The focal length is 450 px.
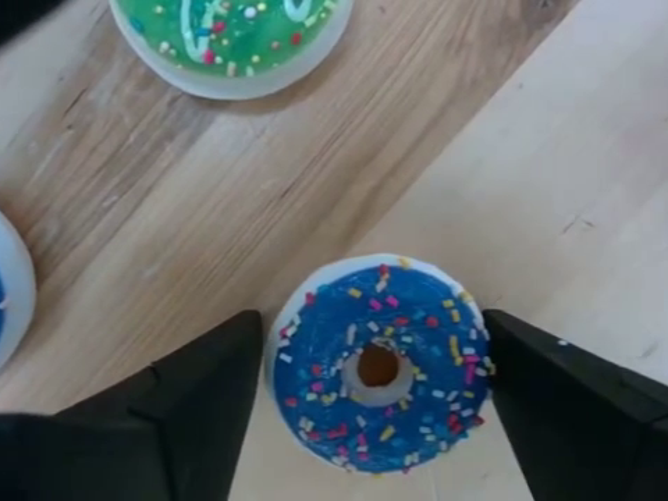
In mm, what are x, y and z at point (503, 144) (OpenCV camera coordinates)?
(37, -23, 99)

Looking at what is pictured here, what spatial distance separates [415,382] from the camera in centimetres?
8.8

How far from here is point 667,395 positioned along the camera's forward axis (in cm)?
6.5

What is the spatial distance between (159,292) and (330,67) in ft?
0.206

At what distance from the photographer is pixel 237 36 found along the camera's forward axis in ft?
0.266

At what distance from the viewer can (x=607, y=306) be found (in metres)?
0.107

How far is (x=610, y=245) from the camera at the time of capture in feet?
0.342

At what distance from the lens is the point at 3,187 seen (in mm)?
98

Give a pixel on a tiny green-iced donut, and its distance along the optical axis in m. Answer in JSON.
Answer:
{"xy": [233, 35], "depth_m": 0.081}

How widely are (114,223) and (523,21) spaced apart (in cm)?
9.8

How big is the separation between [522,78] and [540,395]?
0.214ft

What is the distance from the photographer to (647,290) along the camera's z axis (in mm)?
106

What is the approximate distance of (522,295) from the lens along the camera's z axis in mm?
106

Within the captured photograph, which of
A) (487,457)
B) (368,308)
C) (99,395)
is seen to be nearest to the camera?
(99,395)

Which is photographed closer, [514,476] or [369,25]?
[369,25]

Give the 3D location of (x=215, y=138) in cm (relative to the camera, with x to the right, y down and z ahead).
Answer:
(-2.6, -2.4, 9.7)

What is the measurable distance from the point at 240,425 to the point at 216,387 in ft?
0.061

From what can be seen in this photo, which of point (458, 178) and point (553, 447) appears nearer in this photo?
point (553, 447)
